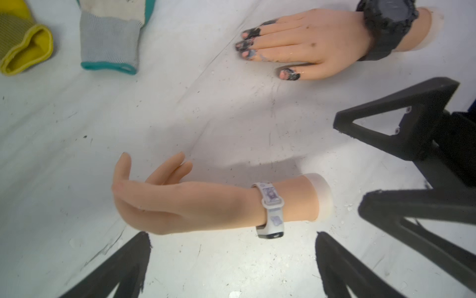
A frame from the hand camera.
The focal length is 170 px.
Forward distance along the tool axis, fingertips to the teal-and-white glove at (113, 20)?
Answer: About 211 mm
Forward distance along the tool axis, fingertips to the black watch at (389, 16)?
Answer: About 166 mm
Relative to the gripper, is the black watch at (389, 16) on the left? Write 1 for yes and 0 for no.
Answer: 0
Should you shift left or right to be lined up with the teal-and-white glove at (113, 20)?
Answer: Left
